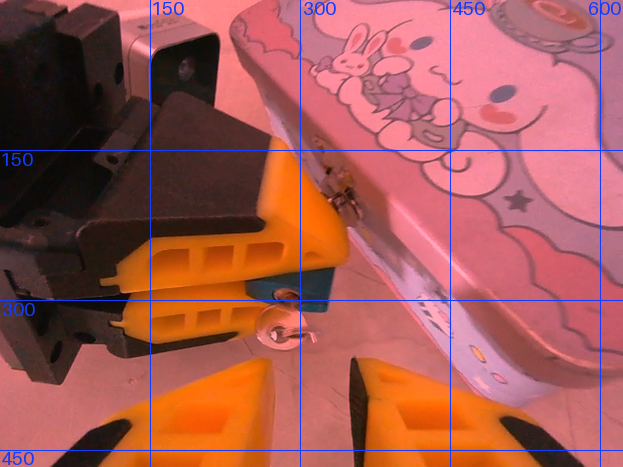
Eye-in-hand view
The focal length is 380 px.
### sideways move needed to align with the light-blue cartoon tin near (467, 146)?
Right 4.0 centimetres

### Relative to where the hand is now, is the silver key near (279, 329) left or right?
Left

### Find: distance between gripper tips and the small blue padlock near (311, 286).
2.5 centimetres

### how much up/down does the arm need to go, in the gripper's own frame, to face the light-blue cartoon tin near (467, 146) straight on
Up 4.9 centimetres

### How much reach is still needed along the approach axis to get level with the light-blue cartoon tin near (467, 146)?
3.1 centimetres

